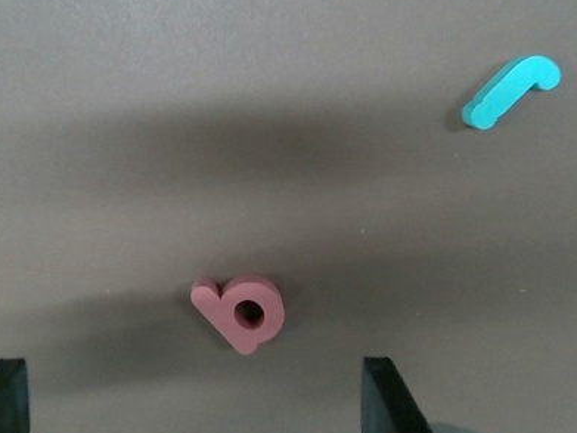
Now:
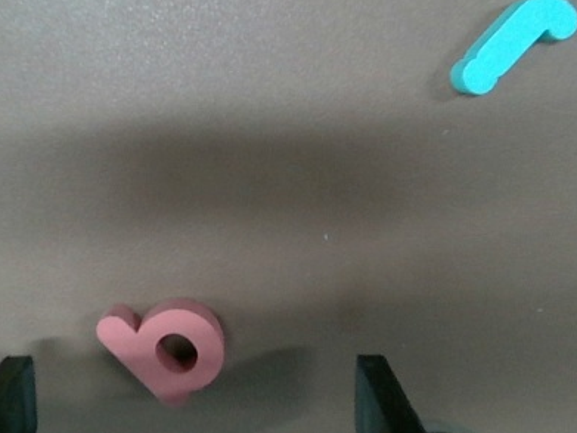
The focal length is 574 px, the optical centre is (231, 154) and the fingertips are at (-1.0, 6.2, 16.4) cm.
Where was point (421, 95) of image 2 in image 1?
[439, 126]
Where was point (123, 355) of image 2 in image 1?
[209, 315]
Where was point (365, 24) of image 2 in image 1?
[399, 73]
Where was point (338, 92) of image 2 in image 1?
[376, 119]
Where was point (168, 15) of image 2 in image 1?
[252, 62]
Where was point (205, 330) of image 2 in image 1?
[271, 297]
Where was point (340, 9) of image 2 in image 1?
[380, 61]
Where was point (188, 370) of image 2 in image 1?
[257, 327]
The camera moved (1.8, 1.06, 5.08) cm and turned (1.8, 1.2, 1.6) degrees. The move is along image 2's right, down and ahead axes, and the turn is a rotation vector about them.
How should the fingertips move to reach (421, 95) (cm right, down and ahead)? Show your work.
Match in image 1: (439, 126)
Lens distortion: small
Without the rotation = (439, 126) rotated by (-1.8, -1.2, -1.6) degrees = (425, 139)
Parallax in y = 139 - 95 = 44 px
Pixels from centre = 139 - 154 = -15 px
Depth = (focal length * move down - pixels from centre * move ahead) / parallax = (574 * 1.06 - (-15) * 5.08) / 44 = (608.44 - (-76.2)) / 44 = 684.64 / 44 = 15.6 cm
Right of the camera = (x - centre x) * depth / focal length = (421 - 231) * 15.6 / 574 = 5.2 cm
Down from the camera = (y - centre y) * depth / focal length = (95 - 154) * 15.6 / 574 = -1.6 cm
Offset = (right, down, depth) - fingertips = (5.2, -1.6, 15.6) - (-1.0, 6.2, 16.4) = (6.2, -7.8, -0.8) cm
Would closing now pinch that exact spot? no
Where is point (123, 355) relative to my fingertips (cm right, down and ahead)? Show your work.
Match in image 1: (209, 315)
Lens distortion: small
Without the rotation = (209, 315) rotated by (-1.8, -1.2, -1.6) degrees = (201, 336)
Parallax in x = 201 - 123 = 78 px
Pixels from centre = 201 - 231 = -30 px
Depth = (focal length * move right - pixels from centre * move ahead) / parallax = (574 * 1.8 - (-30) * 5.08) / 78 = (1033.2 - (-152.4)) / 78 = 1185.6 / 78 = 15.2 cm
Right of the camera = (x - centre x) * depth / focal length = (123 - 231) * 15.2 / 574 = -2.9 cm
Down from the camera = (y - centre y) * depth / focal length = (355 - 154) * 15.2 / 574 = 5.3 cm
Offset = (right, down, depth) - fingertips = (-2.9, 5.3, 15.2) - (-1.0, 6.2, 16.4) = (-1.9, -0.9, -1.2) cm
Would closing now pinch that exact spot? maybe
